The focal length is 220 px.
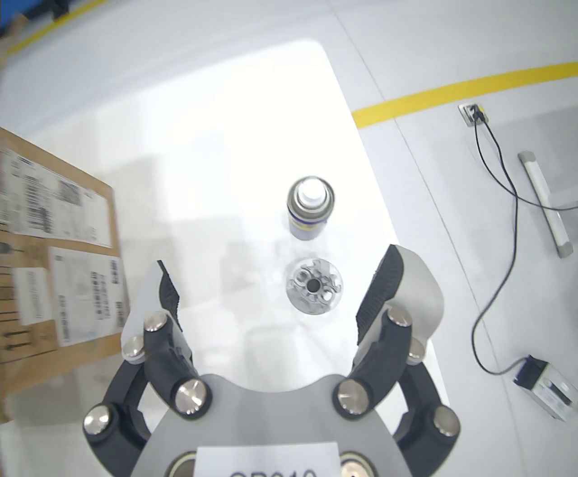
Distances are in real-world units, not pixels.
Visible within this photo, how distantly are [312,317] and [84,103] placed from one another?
5.479ft

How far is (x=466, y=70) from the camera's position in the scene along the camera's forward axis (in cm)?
95.8

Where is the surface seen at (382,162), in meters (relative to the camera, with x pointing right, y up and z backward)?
(0.434, 0.320, -0.905)

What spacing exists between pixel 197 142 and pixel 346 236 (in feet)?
0.834

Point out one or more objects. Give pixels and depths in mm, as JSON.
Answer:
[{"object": "round silver metal hub", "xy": [314, 285], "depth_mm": 225}]

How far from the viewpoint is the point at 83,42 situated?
124.2 centimetres

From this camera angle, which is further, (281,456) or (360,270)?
(360,270)

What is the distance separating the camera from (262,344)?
0.273 m

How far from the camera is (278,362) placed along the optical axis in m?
0.268

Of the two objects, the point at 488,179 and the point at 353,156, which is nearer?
the point at 353,156

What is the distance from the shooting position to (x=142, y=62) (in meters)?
1.156

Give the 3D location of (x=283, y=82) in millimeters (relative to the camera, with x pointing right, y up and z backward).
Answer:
(5, 238, -322)

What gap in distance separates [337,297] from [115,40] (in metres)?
1.946

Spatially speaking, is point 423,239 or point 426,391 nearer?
point 426,391

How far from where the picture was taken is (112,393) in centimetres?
7.0

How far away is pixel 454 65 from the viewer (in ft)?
3.177

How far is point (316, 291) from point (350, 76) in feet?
3.904

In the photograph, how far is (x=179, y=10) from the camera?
121.0 centimetres
